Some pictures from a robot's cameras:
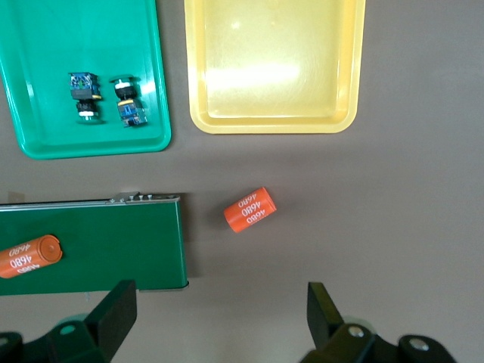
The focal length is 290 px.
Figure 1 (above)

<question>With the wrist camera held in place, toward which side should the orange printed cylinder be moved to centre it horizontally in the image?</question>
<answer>right</answer>
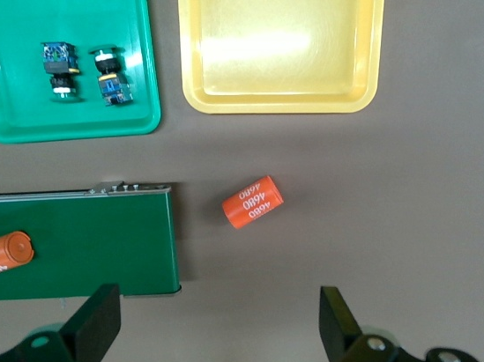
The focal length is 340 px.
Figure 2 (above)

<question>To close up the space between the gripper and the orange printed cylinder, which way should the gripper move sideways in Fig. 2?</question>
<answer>left</answer>
